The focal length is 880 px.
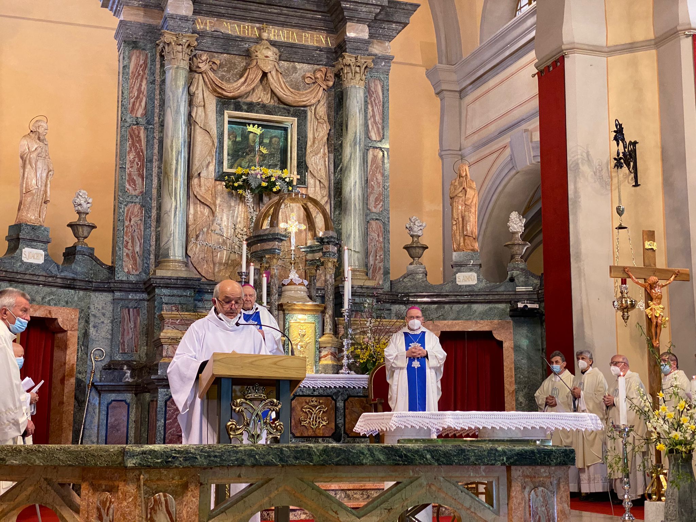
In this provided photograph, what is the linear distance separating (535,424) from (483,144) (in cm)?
1054

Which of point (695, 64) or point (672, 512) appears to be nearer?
point (672, 512)

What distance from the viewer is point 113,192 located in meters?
14.6

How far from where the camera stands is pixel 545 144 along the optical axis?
10.9 meters

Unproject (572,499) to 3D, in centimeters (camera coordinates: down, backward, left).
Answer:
(263, -973, -247)

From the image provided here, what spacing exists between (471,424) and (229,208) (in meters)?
6.84

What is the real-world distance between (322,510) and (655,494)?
474 centimetres

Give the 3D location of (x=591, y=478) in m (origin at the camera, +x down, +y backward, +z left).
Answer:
(2.34, -9.49, -2.63)

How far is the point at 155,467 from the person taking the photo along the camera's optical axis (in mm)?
2672

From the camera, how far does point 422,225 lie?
41.4 ft

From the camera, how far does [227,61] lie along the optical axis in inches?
494

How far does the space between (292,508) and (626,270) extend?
3.85m

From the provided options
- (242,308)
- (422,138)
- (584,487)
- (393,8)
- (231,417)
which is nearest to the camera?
(231,417)

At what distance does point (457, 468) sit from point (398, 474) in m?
0.22

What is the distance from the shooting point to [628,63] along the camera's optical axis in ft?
34.3

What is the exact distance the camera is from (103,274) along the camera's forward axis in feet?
38.1

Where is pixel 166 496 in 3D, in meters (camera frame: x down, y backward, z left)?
(0.72, -2.70, 0.56)

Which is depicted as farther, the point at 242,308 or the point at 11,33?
the point at 11,33

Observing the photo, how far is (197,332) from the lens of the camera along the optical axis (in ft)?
17.7

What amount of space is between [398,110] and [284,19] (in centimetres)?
447

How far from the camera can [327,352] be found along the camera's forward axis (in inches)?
422

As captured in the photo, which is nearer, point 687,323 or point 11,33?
point 687,323

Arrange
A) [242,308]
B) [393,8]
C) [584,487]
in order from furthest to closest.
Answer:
[393,8]
[584,487]
[242,308]
